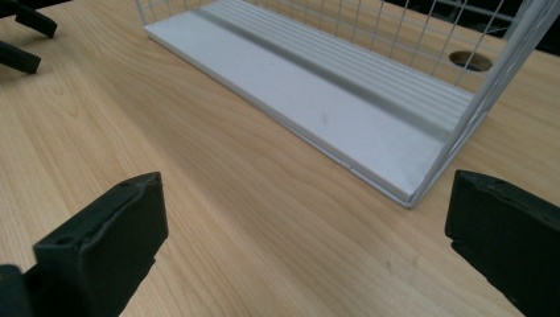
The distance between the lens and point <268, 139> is 26.4 cm.
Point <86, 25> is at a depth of 42.1 cm.
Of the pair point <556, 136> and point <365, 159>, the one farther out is point <556, 136>.
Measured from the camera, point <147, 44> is 38.2 cm away.
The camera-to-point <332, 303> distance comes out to 17.4 cm.
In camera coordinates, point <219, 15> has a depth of 41.1 cm.
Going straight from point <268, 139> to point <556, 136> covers 26.9 cm.
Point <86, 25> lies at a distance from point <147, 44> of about 12.3 cm.
